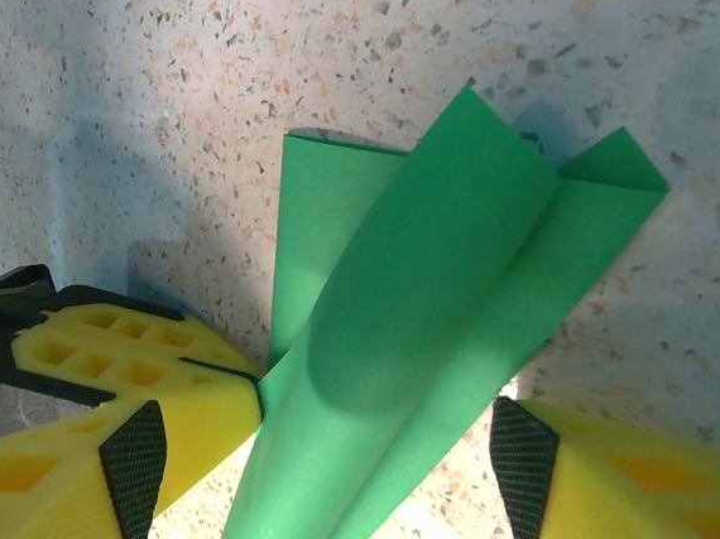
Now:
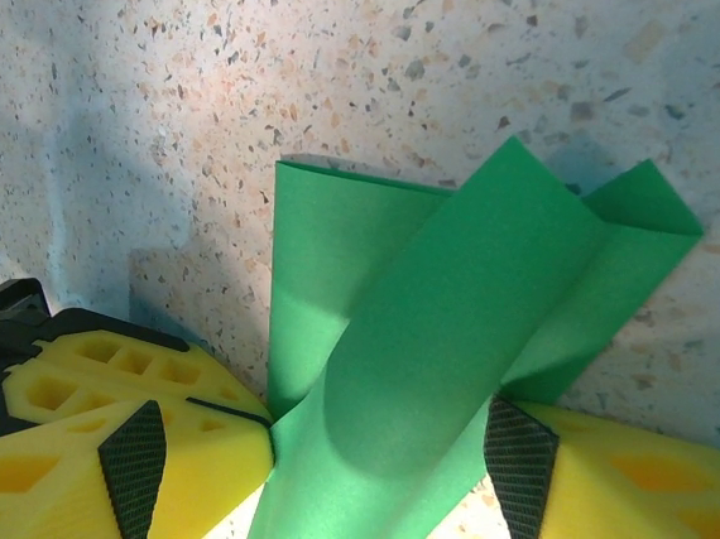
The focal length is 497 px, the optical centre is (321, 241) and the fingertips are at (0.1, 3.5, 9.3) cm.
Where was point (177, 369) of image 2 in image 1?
[172, 334]
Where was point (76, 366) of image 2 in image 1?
[78, 331]
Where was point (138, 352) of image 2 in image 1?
[136, 321]
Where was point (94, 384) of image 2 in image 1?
[94, 345]
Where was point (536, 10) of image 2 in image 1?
out of view
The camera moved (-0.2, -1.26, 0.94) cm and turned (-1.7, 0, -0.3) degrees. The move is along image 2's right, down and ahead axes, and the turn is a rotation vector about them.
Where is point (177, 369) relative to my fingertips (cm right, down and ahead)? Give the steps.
Same point in image 1: (172, 334)
Lens distortion: small
Corrected for the turn = (172, 334) rotated by (1.7, 0, 0.3) degrees = (172, 318)
Shift in y = 318 - 369 = -51 px
Pixels from centre = 318 - 241 = 77 px
Depth = (focal length * move down - pixels from centre * move ahead) / shift = (497 * (-1.26) - 77 * 0.94) / (-51) = (-626.22 - 72.38) / (-51) = -698.6 / (-51) = 13.7 cm
Right of the camera = (x - centre x) * depth / focal length = (177 - 321) * 13.7 / 497 = -4.0 cm
Down from the camera = (y - centre y) * depth / focal length = (369 - 241) * 13.7 / 497 = 3.5 cm
From the fingertips = (right, down, depth) - fingertips = (-4.0, 3.5, 13.7) - (0.1, 3.5, 9.3) = (-4.1, 0.0, 4.4) cm
Is that point where the fingertips would close? no
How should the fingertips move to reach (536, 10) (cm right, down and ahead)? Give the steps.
Same point in image 1: out of view, so can't triangulate
Estimated depth ~ 7.5 cm
Right of the camera = (x - centre x) * depth / focal length = (536 - 321) * 7.5 / 497 = 3.2 cm
Down from the camera = (y - centre y) * depth / focal length = (10 - 241) * 7.5 / 497 = -3.5 cm
From the fingertips = (right, down, depth) - fingertips = (3.2, -3.5, 7.5) - (0.1, 3.5, 9.3) = (3.1, -7.0, -1.8) cm
Is that point where the fingertips would close? no
